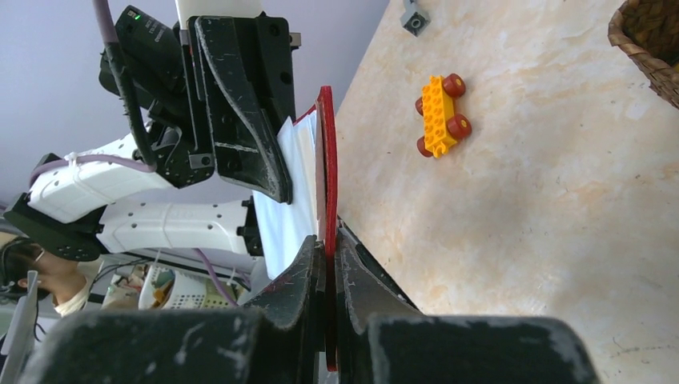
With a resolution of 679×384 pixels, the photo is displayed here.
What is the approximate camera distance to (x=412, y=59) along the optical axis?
54.9 cm

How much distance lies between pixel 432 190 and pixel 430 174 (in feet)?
0.078

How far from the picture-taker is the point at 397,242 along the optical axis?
436 millimetres

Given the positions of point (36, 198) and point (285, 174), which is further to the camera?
point (36, 198)

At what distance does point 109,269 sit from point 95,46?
434mm

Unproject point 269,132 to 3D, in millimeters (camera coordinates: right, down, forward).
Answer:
(-39, -35, 192)

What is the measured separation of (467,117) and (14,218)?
21.39 inches

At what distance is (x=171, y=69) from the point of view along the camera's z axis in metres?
0.278

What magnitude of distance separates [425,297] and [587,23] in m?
0.302

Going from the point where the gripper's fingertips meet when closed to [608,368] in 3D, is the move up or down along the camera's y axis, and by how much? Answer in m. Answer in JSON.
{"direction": "down", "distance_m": 0.092}

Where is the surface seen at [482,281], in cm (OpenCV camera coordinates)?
(13.2, 8.0, 31.8)

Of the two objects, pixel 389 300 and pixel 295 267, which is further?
pixel 295 267

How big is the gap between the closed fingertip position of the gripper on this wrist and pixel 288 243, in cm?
5.0

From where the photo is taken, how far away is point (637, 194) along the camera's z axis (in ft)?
0.777

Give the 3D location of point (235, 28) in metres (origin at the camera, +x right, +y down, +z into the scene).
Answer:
(-0.065, -0.104, 0.215)

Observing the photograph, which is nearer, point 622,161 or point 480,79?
point 622,161

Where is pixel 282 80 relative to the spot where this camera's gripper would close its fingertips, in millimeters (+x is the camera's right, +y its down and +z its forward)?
(-33, -94, 74)

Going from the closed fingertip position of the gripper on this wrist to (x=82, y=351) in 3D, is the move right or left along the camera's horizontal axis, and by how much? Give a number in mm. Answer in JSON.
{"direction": "left", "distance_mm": 19}

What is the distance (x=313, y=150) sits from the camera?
0.509 ft

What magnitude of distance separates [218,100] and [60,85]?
0.577 meters

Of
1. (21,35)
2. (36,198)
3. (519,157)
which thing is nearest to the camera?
(519,157)

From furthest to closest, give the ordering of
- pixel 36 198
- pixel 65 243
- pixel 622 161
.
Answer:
pixel 65 243 > pixel 36 198 > pixel 622 161

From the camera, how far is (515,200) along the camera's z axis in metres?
0.316

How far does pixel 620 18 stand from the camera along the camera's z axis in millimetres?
204

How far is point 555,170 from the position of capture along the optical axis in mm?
292

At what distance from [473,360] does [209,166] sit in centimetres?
23.5

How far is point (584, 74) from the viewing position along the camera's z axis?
0.298m
